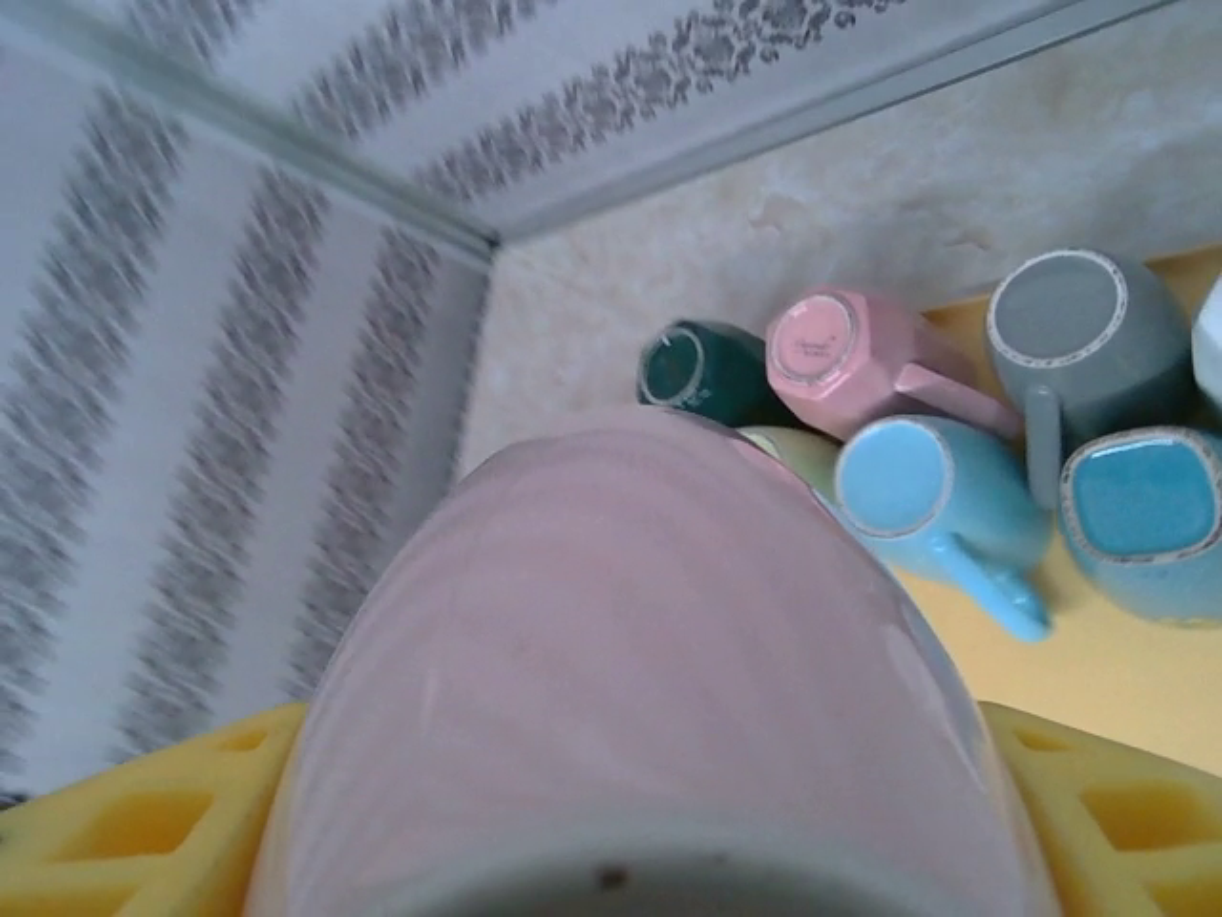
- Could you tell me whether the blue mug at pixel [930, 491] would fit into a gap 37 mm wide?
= no
